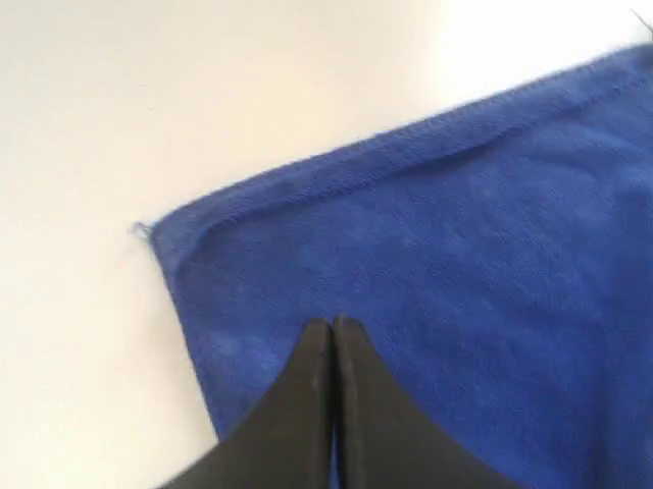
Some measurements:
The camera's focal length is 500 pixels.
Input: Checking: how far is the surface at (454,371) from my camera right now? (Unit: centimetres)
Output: 20.1 centimetres.
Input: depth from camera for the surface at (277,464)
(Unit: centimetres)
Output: 6.4 centimetres.
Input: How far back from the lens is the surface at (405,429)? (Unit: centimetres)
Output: 7.3 centimetres.
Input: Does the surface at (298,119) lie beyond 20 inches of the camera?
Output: Nope.
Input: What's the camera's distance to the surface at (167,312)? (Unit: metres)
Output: 0.205 metres.
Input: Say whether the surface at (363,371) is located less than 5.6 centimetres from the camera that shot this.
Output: Nope.
